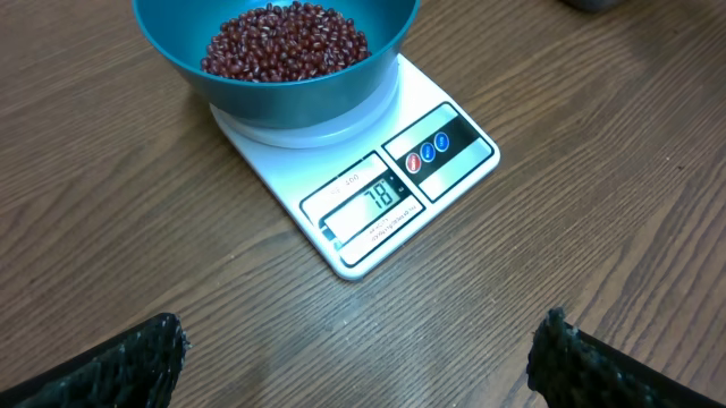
The answer for where the display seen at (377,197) is vertically in the image relative to the bowl seen at (284,105) is down.
To get the display seen at (377,197) to the position of the scale seen at (364,173), move it in camera terms 0.8 cm left, 1.6 cm up and 0.5 cm forward.
